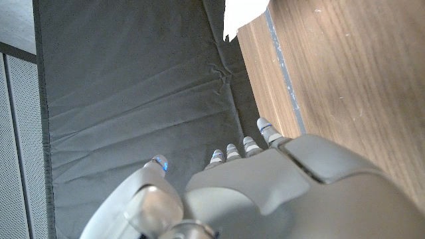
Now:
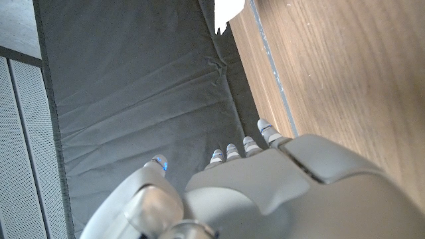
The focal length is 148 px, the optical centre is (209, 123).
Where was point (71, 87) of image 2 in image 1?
[65, 88]
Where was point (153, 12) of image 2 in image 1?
[156, 15]
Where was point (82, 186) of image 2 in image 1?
[68, 195]
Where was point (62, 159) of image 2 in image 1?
[49, 164]
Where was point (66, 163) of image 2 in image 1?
[53, 169]
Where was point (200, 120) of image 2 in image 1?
[200, 130]
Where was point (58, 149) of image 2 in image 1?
[46, 152]
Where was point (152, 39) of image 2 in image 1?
[153, 42]
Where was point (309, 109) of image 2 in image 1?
[335, 136]
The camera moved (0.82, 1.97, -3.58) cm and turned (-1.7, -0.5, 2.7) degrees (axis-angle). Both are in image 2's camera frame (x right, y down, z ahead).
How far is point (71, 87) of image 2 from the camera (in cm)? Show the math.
Same point in image 1: (65, 88)
Lens distortion: small
With the camera's turn undone = (65, 88) rotated by (1.7, 0.5, -2.7) degrees = (65, 90)
Disparity in x = 65 − 71 = -6 px, too small to triangulate
Estimated depth ≈ 65.7 cm
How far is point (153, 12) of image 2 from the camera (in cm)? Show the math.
Same point in image 1: (156, 15)
Lens distortion: small, but non-square pixels can throw off triangulation
Estimated depth ≈ 61.2 cm
